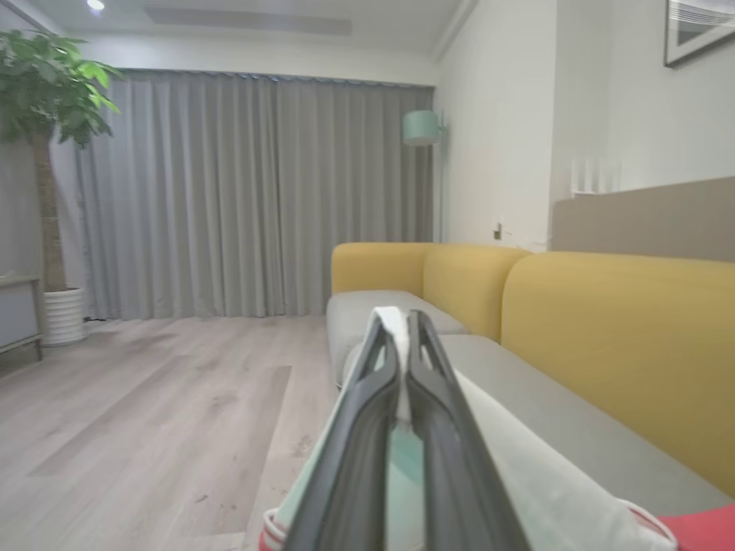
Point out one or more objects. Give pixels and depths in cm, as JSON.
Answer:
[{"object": "mint floor lamp", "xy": [421, 127], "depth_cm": 285.9}, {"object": "potted plant", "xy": [40, 99], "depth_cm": 231.5}, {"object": "yellow sofa backrest", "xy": [675, 345], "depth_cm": 65.5}]

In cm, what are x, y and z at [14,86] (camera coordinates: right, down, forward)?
(-202.6, -109.1, 224.4)

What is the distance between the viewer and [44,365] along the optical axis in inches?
85.21

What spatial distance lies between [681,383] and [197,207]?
3.470m

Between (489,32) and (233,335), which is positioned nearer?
(489,32)

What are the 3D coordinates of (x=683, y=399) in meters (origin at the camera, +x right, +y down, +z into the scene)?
(0.592, 0.232, 0.630)

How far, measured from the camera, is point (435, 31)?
9.812ft

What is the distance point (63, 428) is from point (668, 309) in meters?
1.987

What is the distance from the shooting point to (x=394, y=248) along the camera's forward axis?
8.832 ft

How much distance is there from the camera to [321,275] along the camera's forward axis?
3473 millimetres

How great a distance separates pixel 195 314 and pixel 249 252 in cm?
72.2

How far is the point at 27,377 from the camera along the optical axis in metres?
1.984

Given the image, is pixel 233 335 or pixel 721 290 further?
pixel 233 335

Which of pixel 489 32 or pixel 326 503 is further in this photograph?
pixel 489 32

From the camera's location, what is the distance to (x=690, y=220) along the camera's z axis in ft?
3.084

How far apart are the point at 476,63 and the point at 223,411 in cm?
251.1

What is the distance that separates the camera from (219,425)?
1.451 m

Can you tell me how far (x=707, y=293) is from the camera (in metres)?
0.626
